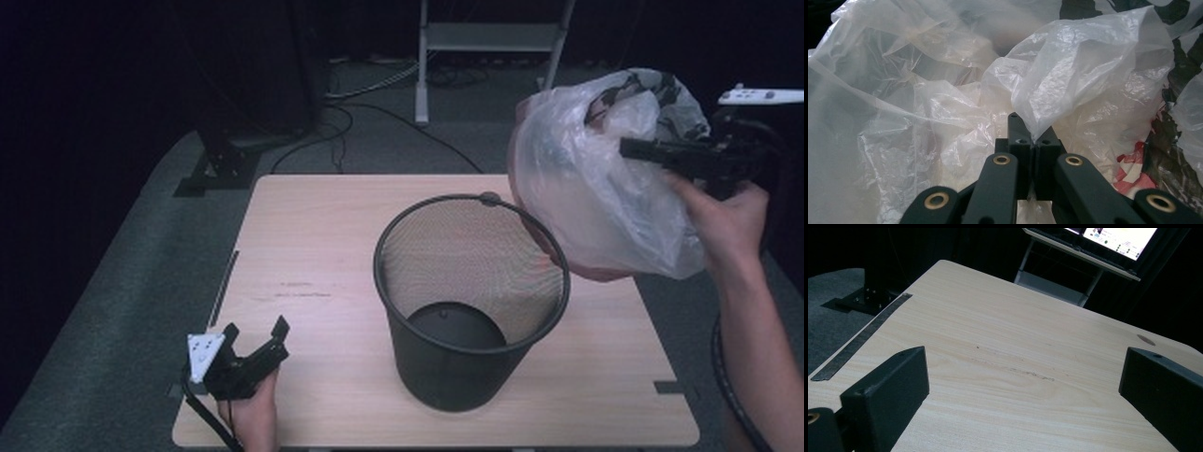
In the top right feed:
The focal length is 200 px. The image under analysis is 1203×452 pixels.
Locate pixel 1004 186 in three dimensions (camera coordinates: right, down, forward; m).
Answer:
(0.000, 0.022, 0.060)

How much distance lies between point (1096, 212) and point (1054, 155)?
1.21 inches

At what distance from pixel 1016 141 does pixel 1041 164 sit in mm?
14

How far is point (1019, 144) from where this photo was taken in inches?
3.18

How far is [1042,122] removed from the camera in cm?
9.1

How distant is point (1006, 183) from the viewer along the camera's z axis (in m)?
0.062

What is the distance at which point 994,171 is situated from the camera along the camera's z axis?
6.8 centimetres

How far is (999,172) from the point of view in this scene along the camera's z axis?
67 millimetres

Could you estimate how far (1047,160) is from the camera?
0.080 m

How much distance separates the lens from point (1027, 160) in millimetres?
82

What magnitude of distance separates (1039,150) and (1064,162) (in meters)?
0.011

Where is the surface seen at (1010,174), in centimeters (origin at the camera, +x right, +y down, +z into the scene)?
(0.2, 2.0, 6.6)

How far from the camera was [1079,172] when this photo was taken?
0.067m

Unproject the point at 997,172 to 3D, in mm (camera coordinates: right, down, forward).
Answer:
(-2, 20, 67)

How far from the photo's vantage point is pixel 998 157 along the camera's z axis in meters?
0.075
